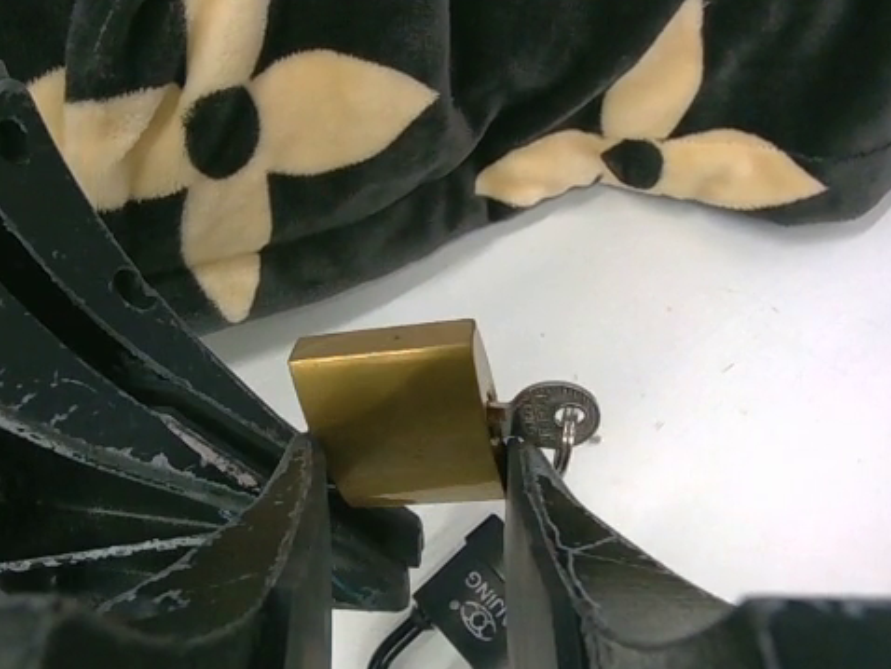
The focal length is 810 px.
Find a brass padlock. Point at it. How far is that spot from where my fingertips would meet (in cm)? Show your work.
Where the fingertips would meet: pixel (427, 453), depth ≈ 15.0 cm
Brass padlock: pixel (396, 412), depth ≈ 13.4 cm
Ahead = object depth − fingertip depth = 13.4 − 15.0 = -1.6 cm
Right of the fingertips ≈ -0.5 cm
Down from the fingertips ≈ -0.8 cm
Total distance = √(ahead² + right² + down²) = √((-1.6)² + (-0.5)² + (-0.8)²) = 1.9 cm
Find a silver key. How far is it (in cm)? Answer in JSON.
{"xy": [554, 412], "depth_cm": 14.5}
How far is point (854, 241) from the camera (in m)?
0.40
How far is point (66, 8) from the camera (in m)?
0.27
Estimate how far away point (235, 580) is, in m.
0.08
